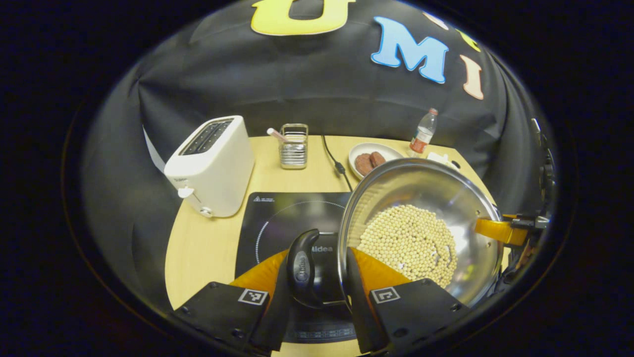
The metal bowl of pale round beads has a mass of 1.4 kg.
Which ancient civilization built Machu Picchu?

The Inca

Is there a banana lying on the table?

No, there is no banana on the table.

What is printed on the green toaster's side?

The toaster is white, not green.

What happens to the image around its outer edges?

The edges fade to black around a rounded, fisheye-style view.

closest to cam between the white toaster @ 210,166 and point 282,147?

the white toaster @ 210,166

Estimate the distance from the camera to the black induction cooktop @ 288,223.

279 mm

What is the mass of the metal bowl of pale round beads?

1.4 kg

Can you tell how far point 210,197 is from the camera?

261 mm

